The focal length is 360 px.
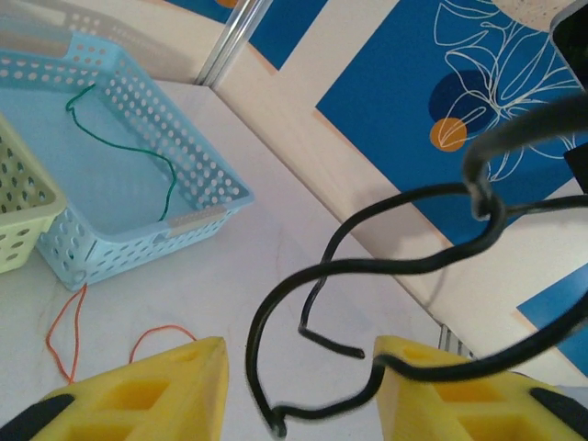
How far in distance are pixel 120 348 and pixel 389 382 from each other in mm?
279

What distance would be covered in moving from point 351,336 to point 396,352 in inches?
17.48

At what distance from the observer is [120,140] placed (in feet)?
1.549

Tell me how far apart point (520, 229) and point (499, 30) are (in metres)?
0.331

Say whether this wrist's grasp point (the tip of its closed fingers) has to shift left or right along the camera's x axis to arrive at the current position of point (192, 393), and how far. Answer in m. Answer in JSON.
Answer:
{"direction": "left", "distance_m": 0.021}

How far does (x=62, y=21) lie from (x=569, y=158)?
61.3 centimetres

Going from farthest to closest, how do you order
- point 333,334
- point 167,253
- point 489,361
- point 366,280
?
point 366,280 > point 333,334 > point 167,253 > point 489,361

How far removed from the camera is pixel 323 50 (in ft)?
2.300

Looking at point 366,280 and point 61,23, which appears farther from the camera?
point 366,280

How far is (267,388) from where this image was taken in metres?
0.358

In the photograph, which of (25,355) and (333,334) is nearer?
(25,355)

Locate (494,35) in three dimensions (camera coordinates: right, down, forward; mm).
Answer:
(324, -299, 579)

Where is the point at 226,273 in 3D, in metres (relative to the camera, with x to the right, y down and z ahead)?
(-0.081, 0.064, 0.432)

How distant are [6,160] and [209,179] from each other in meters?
0.209

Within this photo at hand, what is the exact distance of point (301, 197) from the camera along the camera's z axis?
27.81 inches

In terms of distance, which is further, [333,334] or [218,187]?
[333,334]

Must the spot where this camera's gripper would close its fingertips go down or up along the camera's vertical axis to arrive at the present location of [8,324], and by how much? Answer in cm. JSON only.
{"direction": "down", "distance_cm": 4.1}

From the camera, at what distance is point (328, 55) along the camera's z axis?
0.699 meters

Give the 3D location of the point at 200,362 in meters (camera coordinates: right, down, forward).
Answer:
(-0.020, 0.030, 0.077)

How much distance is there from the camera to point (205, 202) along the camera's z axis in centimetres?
45.7

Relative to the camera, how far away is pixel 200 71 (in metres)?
0.793

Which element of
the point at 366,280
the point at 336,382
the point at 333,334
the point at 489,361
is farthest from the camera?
the point at 366,280

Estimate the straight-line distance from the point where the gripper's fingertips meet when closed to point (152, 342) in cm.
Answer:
26.6

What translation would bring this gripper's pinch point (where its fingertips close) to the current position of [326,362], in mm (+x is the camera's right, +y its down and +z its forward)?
(37, 137, 342)

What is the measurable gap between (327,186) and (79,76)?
47.2cm

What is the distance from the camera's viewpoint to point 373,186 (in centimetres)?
71.8

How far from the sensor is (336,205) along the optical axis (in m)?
0.760
